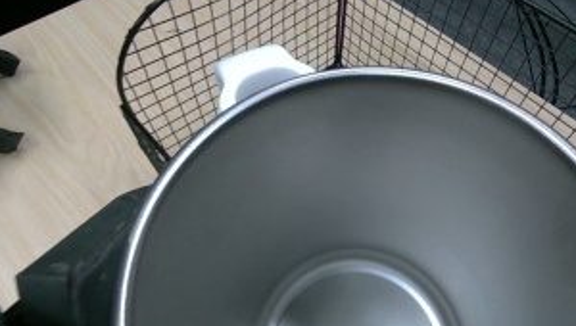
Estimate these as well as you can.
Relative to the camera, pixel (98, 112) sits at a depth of 15.9 in.
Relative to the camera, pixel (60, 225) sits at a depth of 13.6 in.
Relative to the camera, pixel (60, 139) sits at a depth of 15.4 in.
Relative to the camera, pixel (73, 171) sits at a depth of 14.6 in.
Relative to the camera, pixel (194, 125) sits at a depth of 15.3 in.
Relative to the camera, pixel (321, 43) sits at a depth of 17.5 in.
